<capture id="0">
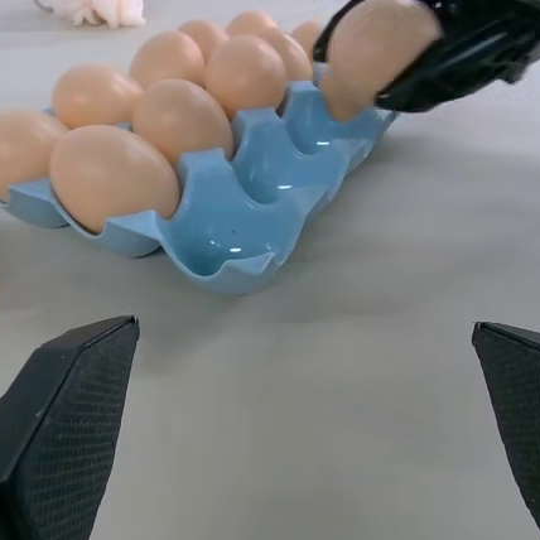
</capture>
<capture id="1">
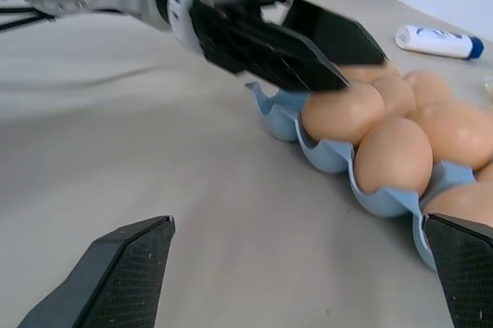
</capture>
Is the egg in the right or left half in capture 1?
Right
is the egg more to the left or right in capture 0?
Left
